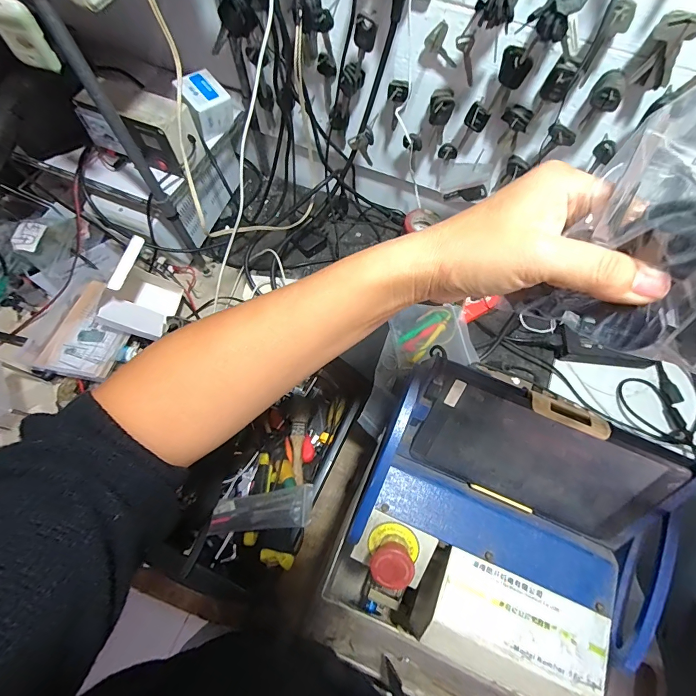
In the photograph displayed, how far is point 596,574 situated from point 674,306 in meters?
0.32

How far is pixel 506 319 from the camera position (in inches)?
27.62

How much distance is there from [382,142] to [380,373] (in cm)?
40.3

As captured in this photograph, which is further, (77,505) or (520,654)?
(520,654)

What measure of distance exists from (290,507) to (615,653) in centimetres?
34.4

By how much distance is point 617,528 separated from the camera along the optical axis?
1.135 feet

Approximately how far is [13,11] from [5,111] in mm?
236

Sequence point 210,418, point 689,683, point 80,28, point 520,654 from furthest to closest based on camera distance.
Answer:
point 80,28 → point 689,683 → point 520,654 → point 210,418

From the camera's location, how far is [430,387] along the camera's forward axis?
33.5cm

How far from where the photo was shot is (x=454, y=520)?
14.33 inches

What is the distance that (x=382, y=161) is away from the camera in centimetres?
65.2

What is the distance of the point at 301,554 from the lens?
0.56 m

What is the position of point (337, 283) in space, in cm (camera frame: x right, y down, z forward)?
(-0.5, -3.4, 19.4)

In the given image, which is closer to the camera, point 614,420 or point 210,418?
point 210,418

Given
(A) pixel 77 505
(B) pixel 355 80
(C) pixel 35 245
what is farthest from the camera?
(C) pixel 35 245

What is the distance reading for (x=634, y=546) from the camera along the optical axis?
13.51 inches

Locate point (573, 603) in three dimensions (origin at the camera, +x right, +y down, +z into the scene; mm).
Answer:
(205, 230, 340)

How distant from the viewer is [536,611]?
33.8 cm

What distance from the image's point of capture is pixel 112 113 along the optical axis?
1.454ft

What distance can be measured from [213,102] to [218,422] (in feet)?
1.89

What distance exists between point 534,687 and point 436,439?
0.22 metres

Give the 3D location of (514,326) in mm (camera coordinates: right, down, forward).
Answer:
(315, -41, 688)

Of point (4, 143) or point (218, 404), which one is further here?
point (4, 143)
